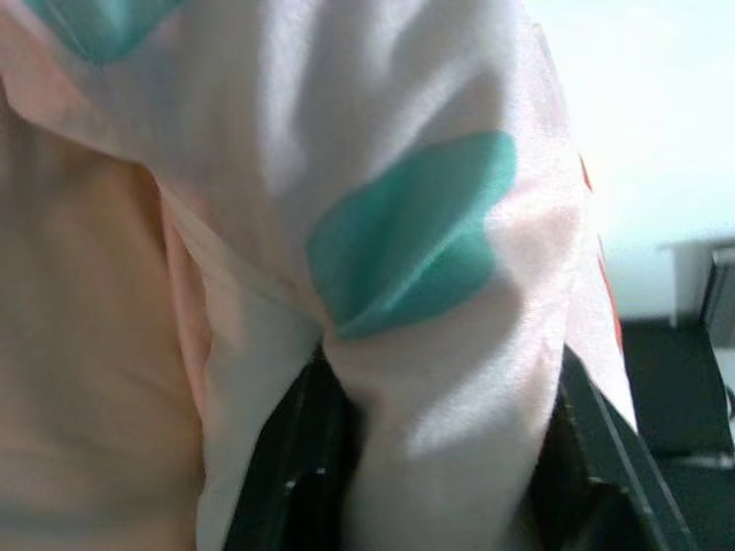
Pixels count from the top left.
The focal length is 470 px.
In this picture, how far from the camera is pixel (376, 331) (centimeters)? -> ~7.1 centimeters
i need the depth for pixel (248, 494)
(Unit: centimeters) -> ~6.2 centimeters
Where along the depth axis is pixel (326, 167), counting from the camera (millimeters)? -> ~69 millimeters
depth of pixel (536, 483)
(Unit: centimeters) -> ~6.7 centimeters
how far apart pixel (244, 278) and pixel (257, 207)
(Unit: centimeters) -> ~1.9 centimeters
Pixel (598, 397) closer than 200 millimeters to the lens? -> yes
